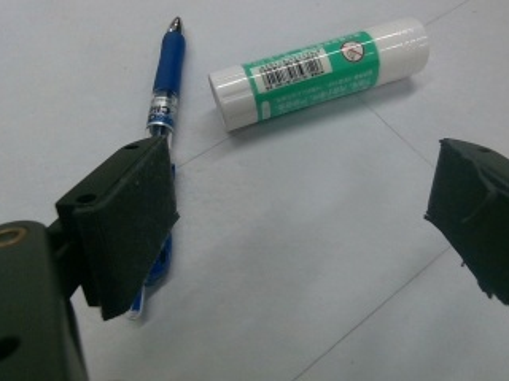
If crop_x is updated from the blue pen at (169, 72)'s center x to the glue stick at (285, 83)'s center x, does the crop move toward the right or left?
(1) right (2) left
=> (1) right
In the camera image, the blue pen at (169, 72) is present on which side of the green label at (314, 75): right or left?
(1) left (2) right
=> (1) left
